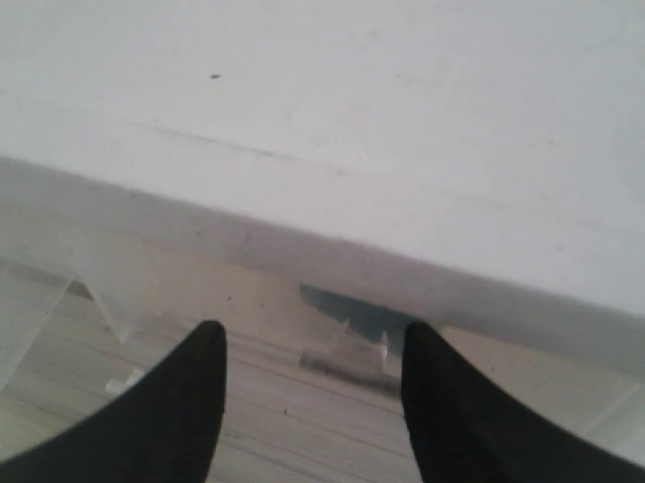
> what is distance of the surface at (63, 127) to the camera
[millimeters] Answer in JSON.
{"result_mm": 116}
> What's the depth to the surface at (115, 371), in millimeters? Answer in JSON.
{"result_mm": 323}
> depth from camera for the surface at (180, 212)
[millimeters] Answer in JSON.
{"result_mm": 104}
> Which one is more distant from the lens: the surface at (512, 401) or the surface at (219, 374)? Answer in JSON.
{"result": "surface at (219, 374)"}
> Can you tell if the surface at (144, 183) is more than 52 mm away from the camera? Answer in JSON.
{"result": true}
